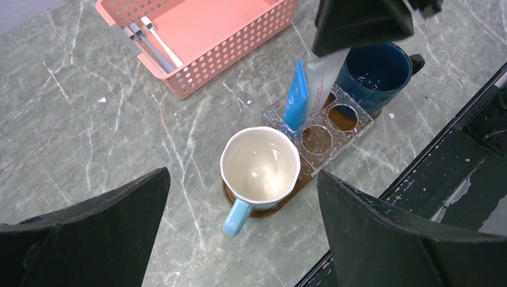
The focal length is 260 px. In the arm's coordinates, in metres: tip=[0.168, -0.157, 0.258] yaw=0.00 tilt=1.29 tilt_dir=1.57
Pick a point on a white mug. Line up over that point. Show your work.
White mug: at (259, 164)
Where the gripper would land: (246, 208)
Error right in the image ≈ 0.015 m
Error up in the image ≈ 0.066 m
Image right, in the arm's axes = (cos(yaw), sin(yaw)) = (cos(0.00), sin(0.00)) = (1.000, 0.000)
Image up, in the arm's axes = (-sin(yaw), cos(yaw)) = (0.000, 1.000)
Move = error right × image right + error up × image up = 0.015 × (1.000, 0.000) + 0.066 × (0.000, 1.000) = (0.015, 0.066) m
Goal = tip + move = (0.168, -0.157) + (0.015, 0.066) = (0.183, -0.091) m
Distance to move = √(0.015² + 0.066²) = 0.068 m
Lined up before the move (within 0.02 m)? 0.068 ≥ 0.02, so no
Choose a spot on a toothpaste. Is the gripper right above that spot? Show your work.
Toothpaste: at (298, 98)
Where the gripper would land: (246, 208)
Error right in the image ≈ 0.053 m
Error up in the image ≈ 0.110 m
Image right, in the arm's axes = (cos(yaw), sin(yaw)) = (cos(0.00), sin(0.00)) = (1.000, 0.000)
Image up, in the arm's axes = (-sin(yaw), cos(yaw)) = (0.000, 1.000)
Move = error right × image right + error up × image up = 0.053 × (1.000, 0.000) + 0.110 × (0.000, 1.000) = (0.053, 0.110) m
Goal = tip + move = (0.168, -0.157) + (0.053, 0.110) = (0.221, -0.047) m
Distance to move = √(0.053² + 0.110²) = 0.122 m
Lined up (within 0.02 m)? 0.122 ≥ 0.02, so no
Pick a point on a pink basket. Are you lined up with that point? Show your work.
Pink basket: at (234, 54)
Where the gripper would land: (246, 208)
Error right in the image ≈ -0.028 m
Error up in the image ≈ 0.279 m
Image right, in the arm's axes = (cos(yaw), sin(yaw)) = (cos(0.00), sin(0.00)) = (1.000, 0.000)
Image up, in the arm's axes = (-sin(yaw), cos(yaw)) = (0.000, 1.000)
Move = error right × image right + error up × image up = -0.028 × (1.000, 0.000) + 0.279 × (0.000, 1.000) = (-0.028, 0.279) m
Goal = tip + move = (0.168, -0.157) + (-0.028, 0.279) = (0.140, 0.122) m
Distance to move = √((-0.028)² + 0.279²) = 0.280 m
Lined up (within 0.02 m)? 0.280 ≥ 0.02, so no
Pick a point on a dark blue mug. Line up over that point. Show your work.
Dark blue mug: at (373, 75)
Where the gripper would land: (246, 208)
Error right in the image ≈ 0.195 m
Error up in the image ≈ 0.217 m
Image right, in the arm's axes = (cos(yaw), sin(yaw)) = (cos(0.00), sin(0.00)) = (1.000, 0.000)
Image up, in the arm's axes = (-sin(yaw), cos(yaw)) = (0.000, 1.000)
Move = error right × image right + error up × image up = 0.195 × (1.000, 0.000) + 0.217 × (0.000, 1.000) = (0.195, 0.217) m
Goal = tip + move = (0.168, -0.157) + (0.195, 0.217) = (0.363, 0.060) m
Distance to move = √(0.195² + 0.217²) = 0.292 m
Lined up before the move (within 0.02 m)? 0.292 ≥ 0.02, so no
